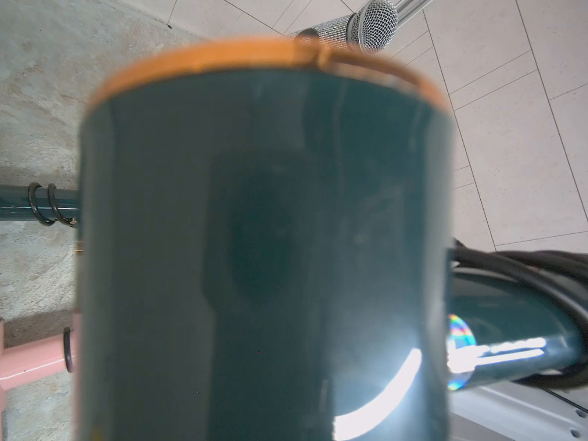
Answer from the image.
Comparing the spot at pixel (23, 228) with the spot at pixel (538, 76), the nearer to the camera is the spot at pixel (23, 228).
From where the picture was taken, the spot at pixel (63, 339) is about 9 inches away.
The scene depth at the spot at pixel (516, 238) is 24 inches.
Measured in 3D, the distance from the spot at pixel (468, 155) to the spot at pixel (538, 76) is 6 inches.
Relative to the camera, the spot at pixel (549, 195) sits at a depth of 22 inches.
Given the spot at pixel (65, 336) and the spot at pixel (468, 155), the farther one from the lens is the spot at pixel (468, 155).
The spot at pixel (63, 339) lies at a distance from the spot at pixel (516, 238) of about 32 inches.
